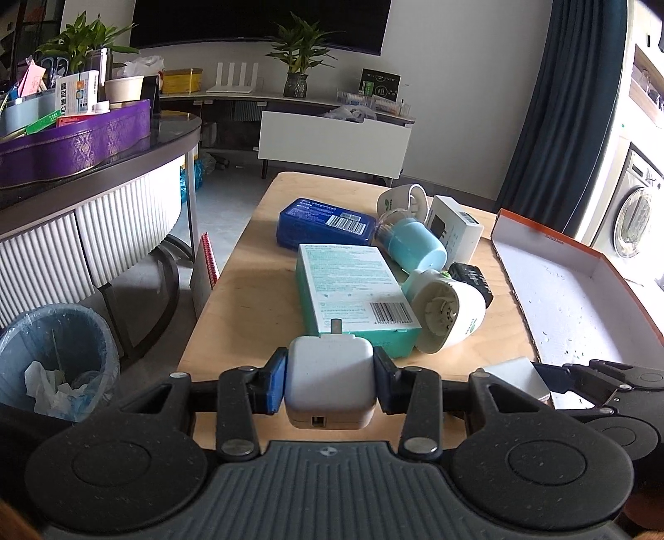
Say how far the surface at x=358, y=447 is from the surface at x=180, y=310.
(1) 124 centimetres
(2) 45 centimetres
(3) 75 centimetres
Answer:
3
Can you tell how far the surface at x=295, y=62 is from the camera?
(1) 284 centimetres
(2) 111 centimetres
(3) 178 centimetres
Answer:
2
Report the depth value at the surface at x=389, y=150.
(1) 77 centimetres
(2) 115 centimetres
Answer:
2
